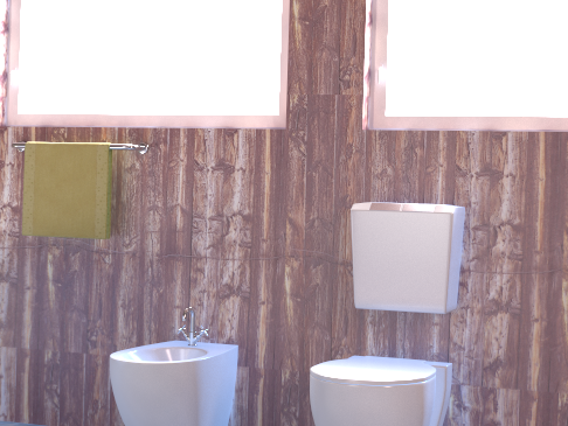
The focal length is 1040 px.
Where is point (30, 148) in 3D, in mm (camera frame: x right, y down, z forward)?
(-960, -246, 4072)

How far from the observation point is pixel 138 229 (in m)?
4.01

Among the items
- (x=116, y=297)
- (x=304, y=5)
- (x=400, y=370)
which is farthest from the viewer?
(x=116, y=297)

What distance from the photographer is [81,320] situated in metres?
4.11

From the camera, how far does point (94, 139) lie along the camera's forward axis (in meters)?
4.08

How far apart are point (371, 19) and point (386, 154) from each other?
0.50 m

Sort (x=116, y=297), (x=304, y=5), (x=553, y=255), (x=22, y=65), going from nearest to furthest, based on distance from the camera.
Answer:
(x=553, y=255) < (x=304, y=5) < (x=116, y=297) < (x=22, y=65)

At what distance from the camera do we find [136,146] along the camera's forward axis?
12.9ft

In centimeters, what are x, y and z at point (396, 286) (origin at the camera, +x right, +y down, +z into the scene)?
(38, 25, 344)

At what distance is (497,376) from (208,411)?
0.99m

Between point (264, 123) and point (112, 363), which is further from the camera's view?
point (264, 123)

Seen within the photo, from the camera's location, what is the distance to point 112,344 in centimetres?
405

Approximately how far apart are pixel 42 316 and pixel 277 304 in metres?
1.00

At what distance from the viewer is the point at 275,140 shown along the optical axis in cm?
379

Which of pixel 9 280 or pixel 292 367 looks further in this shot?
pixel 9 280

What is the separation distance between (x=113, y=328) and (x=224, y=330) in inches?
18.4

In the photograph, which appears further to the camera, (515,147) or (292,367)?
(292,367)

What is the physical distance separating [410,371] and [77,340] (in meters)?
1.52

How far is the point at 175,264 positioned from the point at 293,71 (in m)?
0.85

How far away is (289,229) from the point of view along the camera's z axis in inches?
148

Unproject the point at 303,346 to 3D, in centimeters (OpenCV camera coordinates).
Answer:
(7, 48, 375)

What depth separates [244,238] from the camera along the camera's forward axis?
3836 millimetres

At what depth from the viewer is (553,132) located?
340cm
